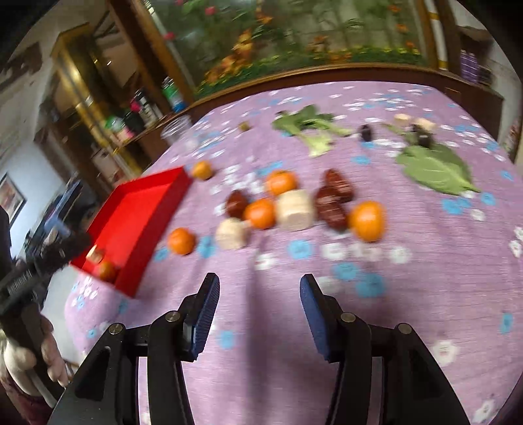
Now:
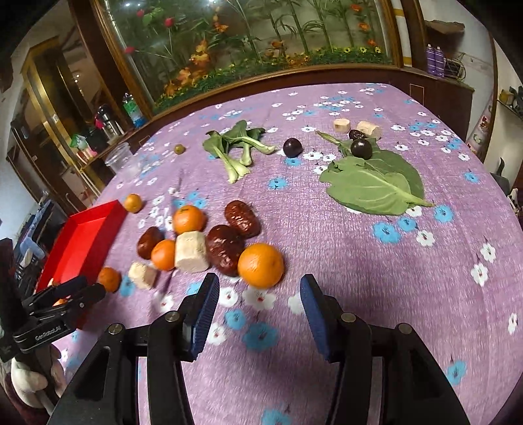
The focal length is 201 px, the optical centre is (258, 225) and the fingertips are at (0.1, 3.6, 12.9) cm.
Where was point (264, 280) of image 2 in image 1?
[377, 232]
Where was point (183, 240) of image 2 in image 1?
[291, 197]
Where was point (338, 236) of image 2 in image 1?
[419, 206]
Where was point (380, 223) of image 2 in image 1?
[446, 199]
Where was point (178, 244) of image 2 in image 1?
[282, 201]
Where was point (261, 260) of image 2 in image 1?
[377, 214]
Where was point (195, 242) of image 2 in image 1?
[304, 198]
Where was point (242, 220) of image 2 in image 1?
[344, 184]
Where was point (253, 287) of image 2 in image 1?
[360, 241]
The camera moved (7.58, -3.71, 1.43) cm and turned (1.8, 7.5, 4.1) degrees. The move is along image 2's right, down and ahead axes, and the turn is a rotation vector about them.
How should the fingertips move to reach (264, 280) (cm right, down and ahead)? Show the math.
In image 1: (377, 232)
Lens distortion: too large to triangulate
Estimated depth ≈ 14.5 cm
Right of the camera = (x − centre x) × depth / focal length = (264 − 258) × 14.5 / 201 = 0.4 cm
Down from the camera = (y − centre y) × depth / focal length = (280 − 225) × 14.5 / 201 = 4.0 cm
From the fingertips = (right, down, depth) − fingertips = (0.4, 4.0, 14.5) − (0.1, 3.6, 12.9) = (0.3, 0.4, 1.6) cm
Between the fingers? maybe
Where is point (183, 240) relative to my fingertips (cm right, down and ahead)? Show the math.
In image 1: (291, 197)
Lens distortion: small
Without the rotation = (291, 197) rotated by (-1.8, -7.5, -4.1) degrees = (263, 202)
Parallax in x = 263 − 183 = 80 px
Pixels from centre = 263 − 258 = 5 px
Depth = (focal length × move right − pixels from centre × move ahead) / parallax = (201 × 7.58 − 5 × 1.43) / 80 = (1523.58 − 7.15) / 80 = 1516.43 / 80 = 19.0 cm
Right of the camera ≈ -7.4 cm
Down from the camera ≈ 1.5 cm
From the fingertips = (right, down, depth) − fingertips = (-7.4, 1.5, 19.0) − (0.1, 3.6, 12.9) = (-7.5, -2.1, 6.1) cm
Between the fingers? no
